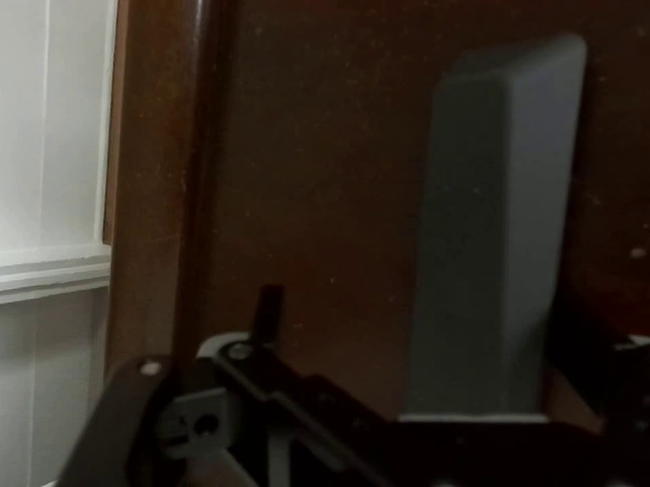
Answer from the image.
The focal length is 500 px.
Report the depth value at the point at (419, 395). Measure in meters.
~0.166 meters
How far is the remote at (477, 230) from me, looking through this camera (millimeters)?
~145 millimeters
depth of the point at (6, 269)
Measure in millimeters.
~1208 millimeters
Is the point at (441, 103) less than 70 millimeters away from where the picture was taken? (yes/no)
no
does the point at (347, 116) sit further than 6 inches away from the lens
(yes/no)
yes
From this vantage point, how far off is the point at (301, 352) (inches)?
~9.0 inches
